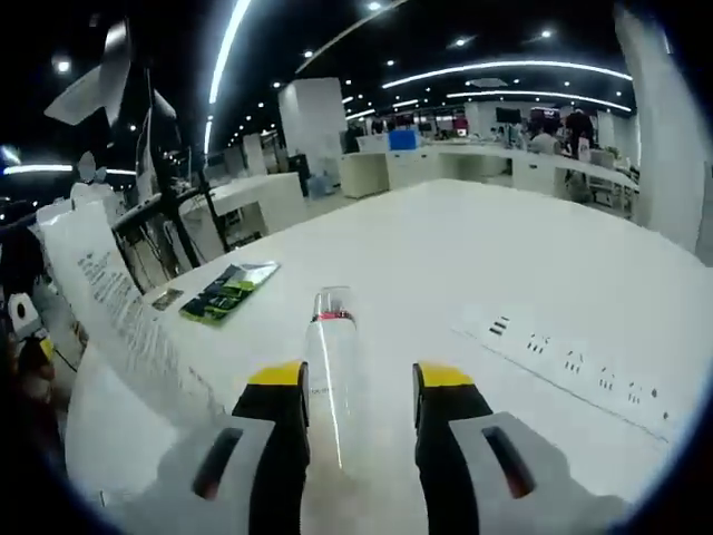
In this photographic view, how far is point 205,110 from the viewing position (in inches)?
123.26

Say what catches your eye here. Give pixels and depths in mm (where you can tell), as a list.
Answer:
- red band (333,317)
- white power strip (568,357)
- green packet (228,290): 310 mm
- white tube (106,301)

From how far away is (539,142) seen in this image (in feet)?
6.655

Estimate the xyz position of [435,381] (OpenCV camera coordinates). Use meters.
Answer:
(0.031, 0.050, 0.086)

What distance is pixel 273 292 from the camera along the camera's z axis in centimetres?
29.5

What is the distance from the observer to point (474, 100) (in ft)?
14.130

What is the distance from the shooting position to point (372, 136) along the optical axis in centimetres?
277.8

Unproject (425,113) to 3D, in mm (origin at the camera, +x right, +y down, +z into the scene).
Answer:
(1478, -3446, 4546)

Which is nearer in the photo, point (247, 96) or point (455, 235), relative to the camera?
point (455, 235)

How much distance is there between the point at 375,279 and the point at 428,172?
2.246 m

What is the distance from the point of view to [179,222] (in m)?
0.596

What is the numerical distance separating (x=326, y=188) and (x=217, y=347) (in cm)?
422.0

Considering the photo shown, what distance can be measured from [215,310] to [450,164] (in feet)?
8.247

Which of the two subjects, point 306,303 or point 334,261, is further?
point 334,261

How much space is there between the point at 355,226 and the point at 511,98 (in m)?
6.304

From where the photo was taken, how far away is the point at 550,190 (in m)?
1.321

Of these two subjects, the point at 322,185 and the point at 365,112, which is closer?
the point at 322,185

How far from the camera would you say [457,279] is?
0.260 m
